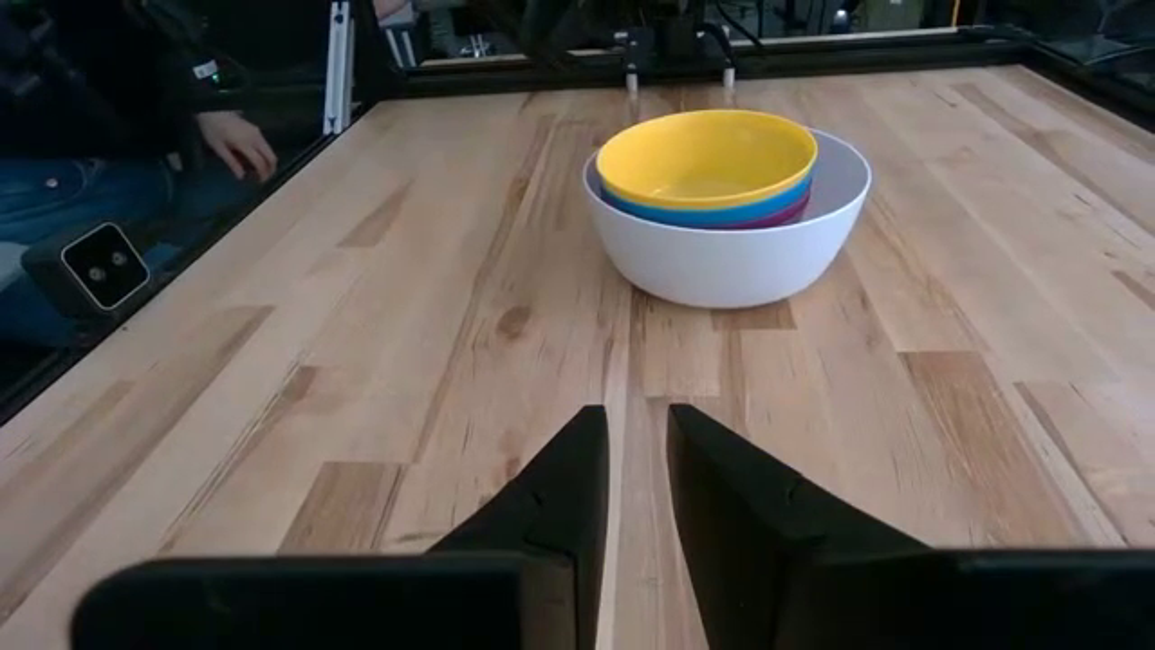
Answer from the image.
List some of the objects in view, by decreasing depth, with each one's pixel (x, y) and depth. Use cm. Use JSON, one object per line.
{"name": "yellow bowl", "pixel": [704, 159], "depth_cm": 37.6}
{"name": "black camera device", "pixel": [92, 273], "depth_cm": 35.3}
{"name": "white bowl", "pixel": [693, 268], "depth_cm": 30.1}
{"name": "purple bowl", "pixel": [791, 213], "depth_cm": 30.0}
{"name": "blue bowl", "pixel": [753, 212], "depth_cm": 28.7}

